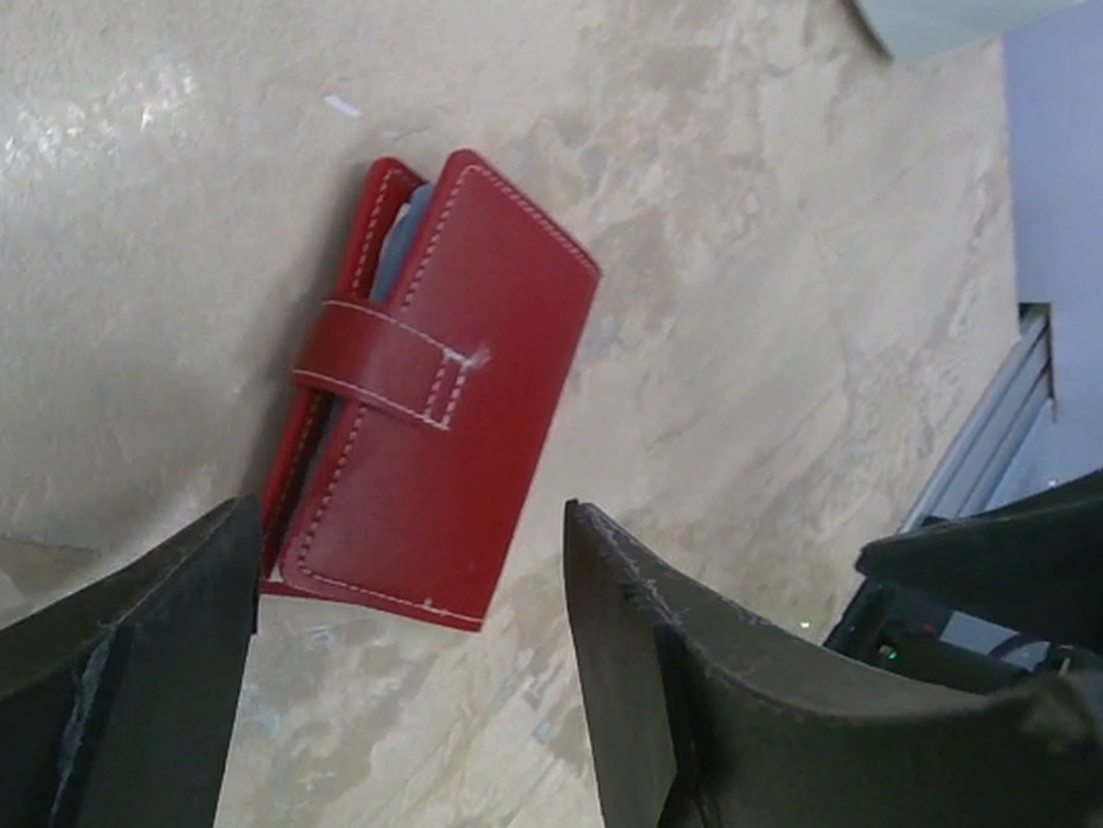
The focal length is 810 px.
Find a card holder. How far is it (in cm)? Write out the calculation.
Pixel: (429, 386)
Opposite edges: (353, 600), (497, 173)
Span in pixels = sqrt((497 - 353)^2 + (600 - 173)^2) = 451 px
Actual span: about 10.3 cm
Depth = focal length * actual span / span in pixels = 810 * 10.3 / 451 = 18.5 cm
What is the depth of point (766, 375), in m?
0.325
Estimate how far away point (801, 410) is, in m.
0.348
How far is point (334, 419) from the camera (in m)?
0.175
